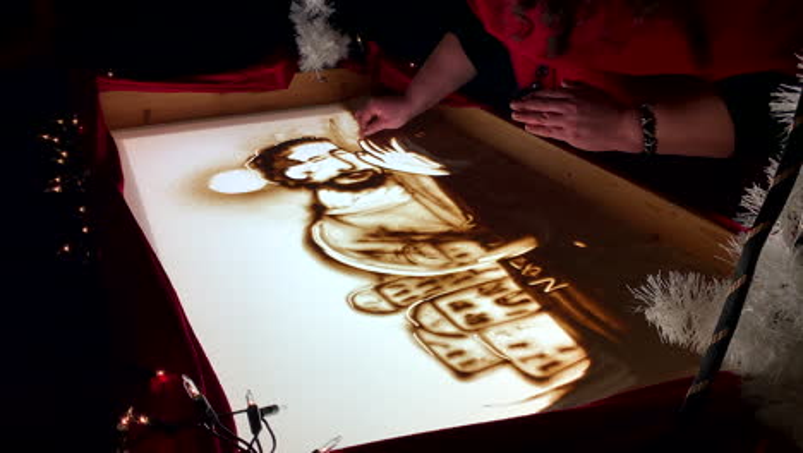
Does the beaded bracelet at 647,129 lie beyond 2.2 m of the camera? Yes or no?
No
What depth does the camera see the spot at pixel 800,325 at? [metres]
0.88
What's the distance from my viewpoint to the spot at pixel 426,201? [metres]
1.37
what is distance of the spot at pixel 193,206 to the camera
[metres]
1.36
